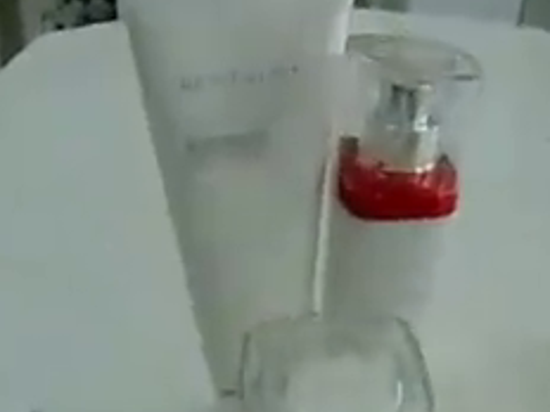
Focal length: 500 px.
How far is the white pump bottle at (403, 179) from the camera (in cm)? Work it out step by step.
True size ≈ 4.0 cm
Opposite edges: (334, 171), (461, 186)
Apparent size = sqrt((461 - 334)^2 + (186 - 171)^2) = 128 px
Distance = focal length * true size / apparent size = 500 * 4.0 / 128 = 15.6 cm
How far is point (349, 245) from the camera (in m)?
0.154
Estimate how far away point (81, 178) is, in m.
0.373
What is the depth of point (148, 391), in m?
0.231
